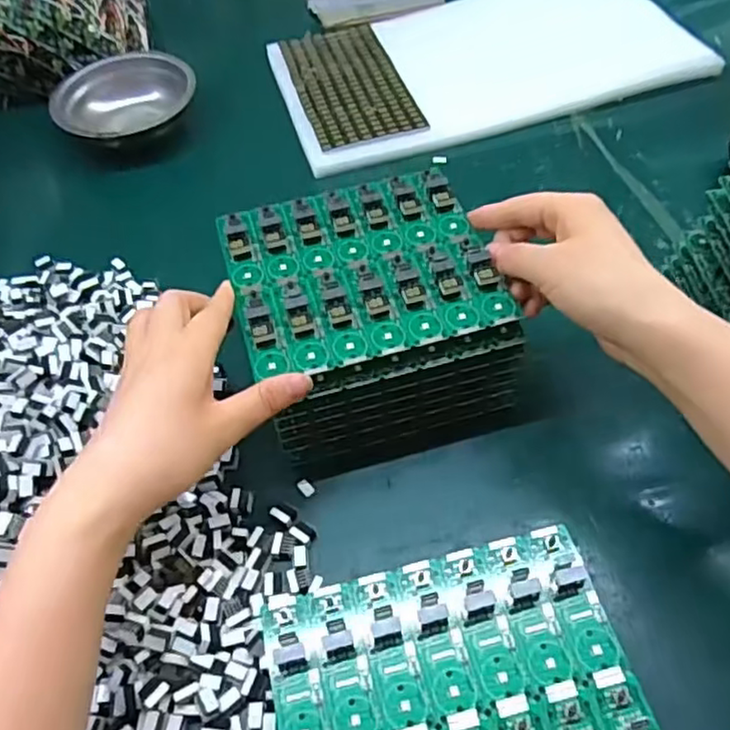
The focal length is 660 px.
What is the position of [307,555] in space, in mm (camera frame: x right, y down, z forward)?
(-32, 106, 371)

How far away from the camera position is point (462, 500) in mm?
392

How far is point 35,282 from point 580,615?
43.7cm

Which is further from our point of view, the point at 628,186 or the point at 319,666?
the point at 628,186

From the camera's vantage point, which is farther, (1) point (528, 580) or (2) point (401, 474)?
(2) point (401, 474)

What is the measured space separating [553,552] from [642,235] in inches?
11.67

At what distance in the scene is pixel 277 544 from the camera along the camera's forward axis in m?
0.37

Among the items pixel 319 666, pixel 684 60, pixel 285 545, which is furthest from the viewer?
pixel 684 60

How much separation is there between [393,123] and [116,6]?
330 millimetres

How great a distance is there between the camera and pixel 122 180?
0.64m

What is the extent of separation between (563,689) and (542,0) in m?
0.64

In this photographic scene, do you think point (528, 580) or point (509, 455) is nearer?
point (528, 580)

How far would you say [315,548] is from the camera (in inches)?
14.71

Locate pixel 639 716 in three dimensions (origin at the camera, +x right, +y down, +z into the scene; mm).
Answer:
(112, 143, 271)

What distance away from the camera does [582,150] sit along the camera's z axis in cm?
56.3

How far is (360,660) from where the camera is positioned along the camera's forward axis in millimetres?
290

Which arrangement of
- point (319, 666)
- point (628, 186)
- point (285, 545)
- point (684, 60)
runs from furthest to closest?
point (684, 60) → point (628, 186) → point (285, 545) → point (319, 666)

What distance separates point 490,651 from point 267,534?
144 mm

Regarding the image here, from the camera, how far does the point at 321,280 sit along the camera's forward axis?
0.38m

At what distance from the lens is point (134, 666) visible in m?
0.33

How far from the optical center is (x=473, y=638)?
0.962ft

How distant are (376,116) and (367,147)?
0.124ft

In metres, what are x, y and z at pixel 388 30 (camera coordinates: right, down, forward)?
(0.023, -0.332, 0.661)
